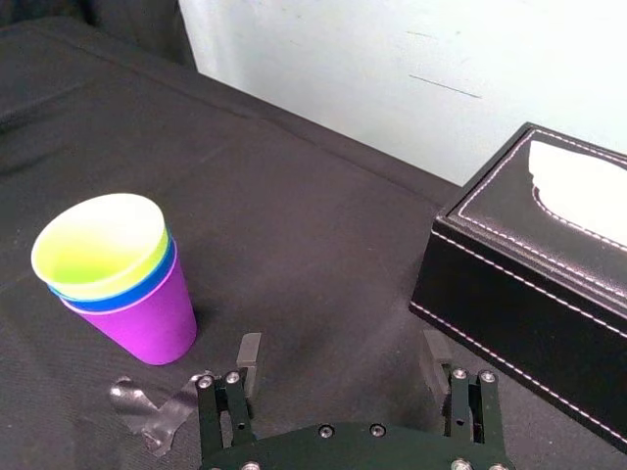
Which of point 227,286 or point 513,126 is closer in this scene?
point 227,286

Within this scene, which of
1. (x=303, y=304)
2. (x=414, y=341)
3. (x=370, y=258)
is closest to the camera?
(x=414, y=341)

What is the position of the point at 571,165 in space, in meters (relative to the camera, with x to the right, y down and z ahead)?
(0.140, -0.041, 0.210)

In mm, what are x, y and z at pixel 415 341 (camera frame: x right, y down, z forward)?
(68, 69, 264)

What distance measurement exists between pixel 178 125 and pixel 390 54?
372 mm

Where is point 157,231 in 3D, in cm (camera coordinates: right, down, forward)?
(-8.2, -0.5, 19.6)

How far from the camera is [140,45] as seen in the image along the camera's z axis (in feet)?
2.641

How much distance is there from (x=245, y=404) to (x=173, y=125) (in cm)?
39.2

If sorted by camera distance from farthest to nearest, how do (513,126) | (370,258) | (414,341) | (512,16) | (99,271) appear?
(513,126), (512,16), (370,258), (414,341), (99,271)

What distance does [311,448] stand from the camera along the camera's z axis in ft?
0.387

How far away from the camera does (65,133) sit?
1.473ft

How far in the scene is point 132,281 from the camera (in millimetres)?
185

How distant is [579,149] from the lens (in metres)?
0.242

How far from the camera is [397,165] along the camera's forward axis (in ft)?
1.283

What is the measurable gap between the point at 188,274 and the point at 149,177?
0.461 ft

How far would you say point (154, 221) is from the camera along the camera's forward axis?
0.205 m

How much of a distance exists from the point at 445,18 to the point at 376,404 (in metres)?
0.528

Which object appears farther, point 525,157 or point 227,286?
point 227,286

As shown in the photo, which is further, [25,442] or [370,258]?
[370,258]

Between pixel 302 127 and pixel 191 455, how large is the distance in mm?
342

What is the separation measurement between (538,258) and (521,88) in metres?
0.428

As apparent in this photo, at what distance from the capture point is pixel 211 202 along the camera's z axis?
36.4cm

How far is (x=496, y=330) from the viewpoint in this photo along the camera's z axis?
22.7cm
